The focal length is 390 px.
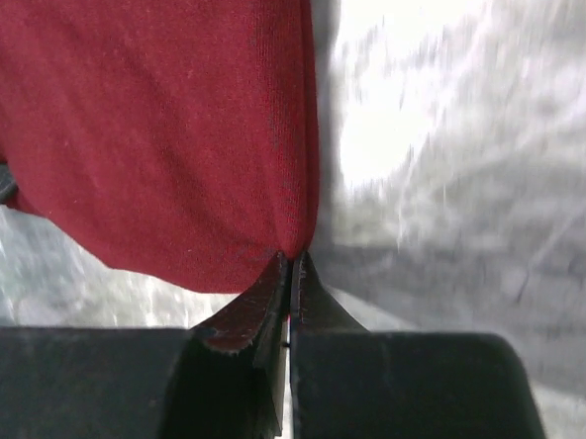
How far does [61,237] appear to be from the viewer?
0.27 m

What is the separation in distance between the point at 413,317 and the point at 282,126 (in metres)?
0.08

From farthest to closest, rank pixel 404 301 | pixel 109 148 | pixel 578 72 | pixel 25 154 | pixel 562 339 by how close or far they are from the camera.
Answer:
1. pixel 25 154
2. pixel 109 148
3. pixel 404 301
4. pixel 562 339
5. pixel 578 72

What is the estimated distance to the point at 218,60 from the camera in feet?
0.40

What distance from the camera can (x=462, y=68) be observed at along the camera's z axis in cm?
9.3

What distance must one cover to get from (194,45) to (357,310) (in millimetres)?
108

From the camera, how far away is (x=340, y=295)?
0.15 m

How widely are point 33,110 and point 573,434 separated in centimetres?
26.1

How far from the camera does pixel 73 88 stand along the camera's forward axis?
6.60 inches

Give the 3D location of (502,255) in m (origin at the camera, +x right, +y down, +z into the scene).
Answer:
(0.059, 0.010, 0.107)

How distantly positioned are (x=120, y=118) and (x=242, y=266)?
78 mm

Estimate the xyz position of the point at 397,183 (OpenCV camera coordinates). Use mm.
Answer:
(31, -11, 116)

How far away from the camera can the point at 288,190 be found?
0.406 ft

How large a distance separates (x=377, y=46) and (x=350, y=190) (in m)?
0.04

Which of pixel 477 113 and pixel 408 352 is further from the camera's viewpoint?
pixel 477 113

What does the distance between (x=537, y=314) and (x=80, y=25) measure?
18.7 cm

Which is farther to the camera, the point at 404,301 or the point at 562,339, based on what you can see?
the point at 404,301

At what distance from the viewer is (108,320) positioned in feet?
0.95

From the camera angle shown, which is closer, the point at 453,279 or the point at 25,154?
the point at 453,279

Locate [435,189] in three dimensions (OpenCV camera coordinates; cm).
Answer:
(4.1, -0.9, 11.0)

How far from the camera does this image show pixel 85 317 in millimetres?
312

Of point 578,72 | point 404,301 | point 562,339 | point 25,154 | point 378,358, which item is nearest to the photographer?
point 378,358

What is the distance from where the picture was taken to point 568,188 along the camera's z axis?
91mm
